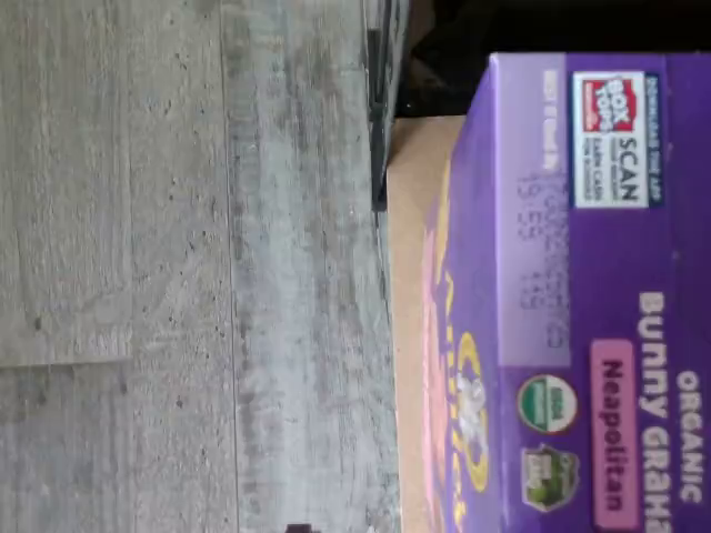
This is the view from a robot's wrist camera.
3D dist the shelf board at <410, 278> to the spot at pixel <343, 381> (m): 0.096
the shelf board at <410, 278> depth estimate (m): 0.319
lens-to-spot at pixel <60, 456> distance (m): 0.378
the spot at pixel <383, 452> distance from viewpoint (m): 0.383
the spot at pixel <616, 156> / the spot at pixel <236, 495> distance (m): 0.318
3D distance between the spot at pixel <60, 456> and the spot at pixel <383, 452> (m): 0.181
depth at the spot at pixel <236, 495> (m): 0.378
